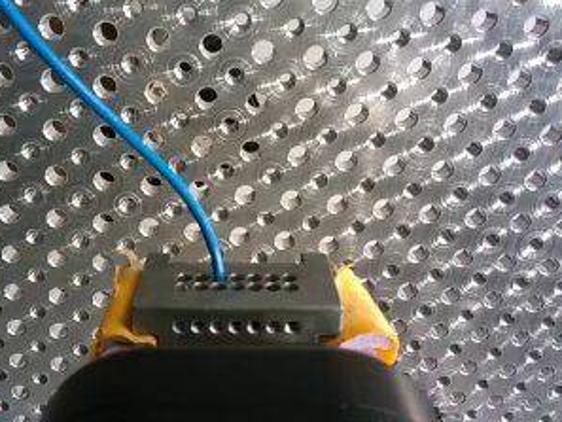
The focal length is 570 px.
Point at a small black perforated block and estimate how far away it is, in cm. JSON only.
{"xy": [273, 307], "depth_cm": 11.6}
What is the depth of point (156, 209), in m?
0.246
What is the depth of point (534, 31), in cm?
21.5
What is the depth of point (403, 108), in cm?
22.7
